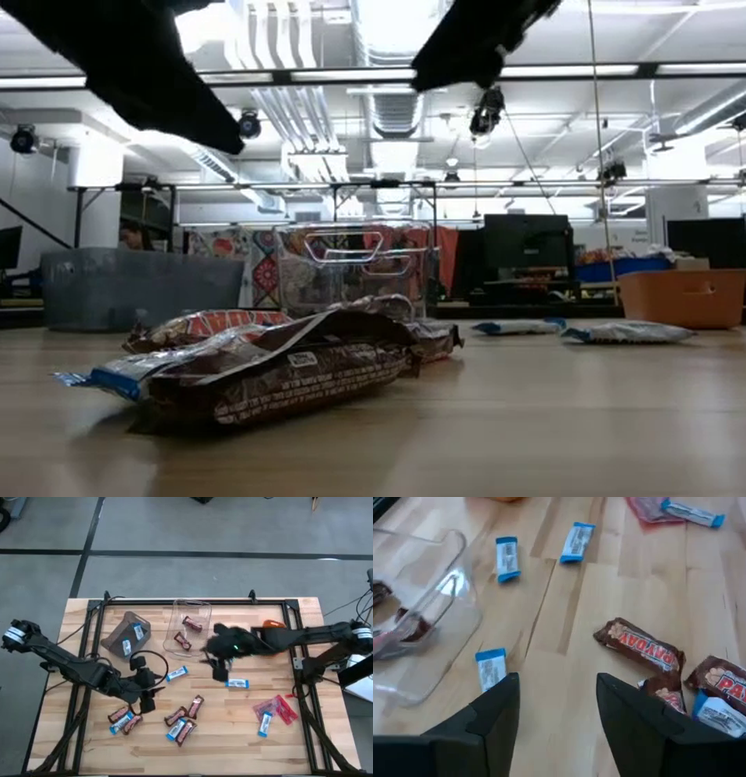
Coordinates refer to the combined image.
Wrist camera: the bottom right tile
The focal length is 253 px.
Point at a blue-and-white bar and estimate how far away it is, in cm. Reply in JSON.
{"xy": [490, 666], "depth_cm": 26.7}
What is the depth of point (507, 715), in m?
0.079
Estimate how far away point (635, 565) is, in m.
0.348
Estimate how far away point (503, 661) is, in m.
0.268
